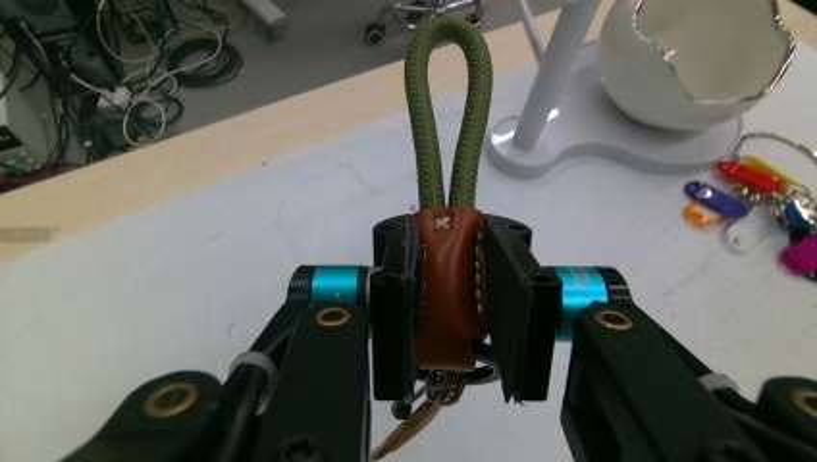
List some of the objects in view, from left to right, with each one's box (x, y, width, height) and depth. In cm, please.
1. black cable: [129, 96, 54, 29]; 122.8 cm
2. black cable: [166, 37, 77, 52]; 133.3 cm
3. white stand: [486, 0, 254, 177]; 36.7 cm
4. white ceramic bowl: [597, 0, 197, 131]; 29.5 cm
5. colorful key tag: [682, 200, 41, 27]; 33.1 cm
6. colorful key tag: [684, 181, 66, 38]; 34.1 cm
7. colorful key tag: [715, 160, 67, 32]; 34.0 cm
8. colorful key tag: [725, 210, 53, 44]; 32.5 cm
9. colorful key tag: [740, 154, 62, 33]; 35.3 cm
10. colorful key tag: [780, 200, 37, 31]; 32.8 cm

